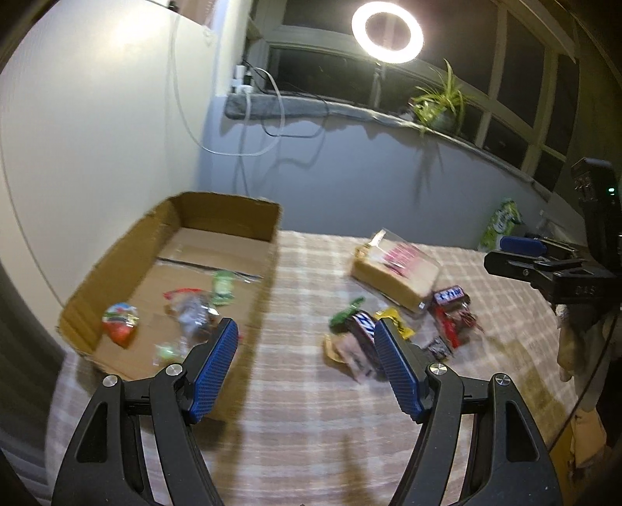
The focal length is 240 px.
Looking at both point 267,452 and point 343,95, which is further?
point 343,95

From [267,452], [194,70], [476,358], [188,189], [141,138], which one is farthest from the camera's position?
[188,189]

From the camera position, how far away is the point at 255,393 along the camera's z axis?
17.7cm

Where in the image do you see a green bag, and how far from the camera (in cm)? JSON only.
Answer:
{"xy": [502, 223], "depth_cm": 74.6}

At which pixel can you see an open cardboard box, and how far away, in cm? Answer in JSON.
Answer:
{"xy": [116, 253], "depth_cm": 20.1}

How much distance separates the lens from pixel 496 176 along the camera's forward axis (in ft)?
2.300

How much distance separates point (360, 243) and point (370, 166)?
1.438 feet

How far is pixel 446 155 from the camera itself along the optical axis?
0.669 metres

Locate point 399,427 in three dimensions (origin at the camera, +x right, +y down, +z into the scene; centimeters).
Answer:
(8.2, 14.9, 16.2)

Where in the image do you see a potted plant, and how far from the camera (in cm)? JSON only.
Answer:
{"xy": [439, 101], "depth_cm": 57.4}

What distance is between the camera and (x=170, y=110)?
346 mm

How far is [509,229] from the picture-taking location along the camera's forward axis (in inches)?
27.89

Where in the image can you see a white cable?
(247, 104)

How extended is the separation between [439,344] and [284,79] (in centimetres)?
146.8

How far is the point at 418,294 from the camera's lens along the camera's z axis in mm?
257

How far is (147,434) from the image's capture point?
121 mm

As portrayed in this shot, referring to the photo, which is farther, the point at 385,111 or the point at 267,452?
the point at 385,111

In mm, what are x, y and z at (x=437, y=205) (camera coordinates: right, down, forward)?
(488, -200, 788)

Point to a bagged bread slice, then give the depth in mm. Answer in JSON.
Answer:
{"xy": [396, 268], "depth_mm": 281}

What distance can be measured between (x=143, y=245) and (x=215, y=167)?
52.2cm

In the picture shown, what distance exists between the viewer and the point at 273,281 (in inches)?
11.26

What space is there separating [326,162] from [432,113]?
38.2cm

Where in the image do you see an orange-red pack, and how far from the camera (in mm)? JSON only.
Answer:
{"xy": [121, 320], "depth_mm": 175}
